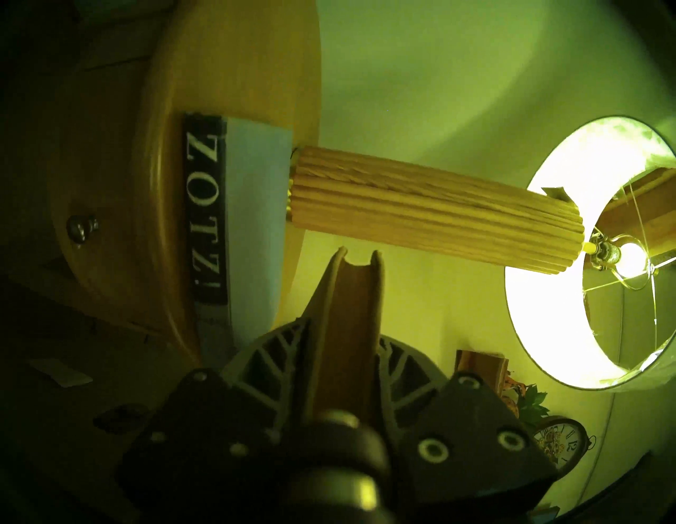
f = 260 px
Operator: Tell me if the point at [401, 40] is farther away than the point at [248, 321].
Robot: Yes
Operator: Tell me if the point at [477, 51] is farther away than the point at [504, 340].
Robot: No
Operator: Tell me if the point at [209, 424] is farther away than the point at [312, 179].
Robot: No
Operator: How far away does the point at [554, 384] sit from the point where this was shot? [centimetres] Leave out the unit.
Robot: 109.4
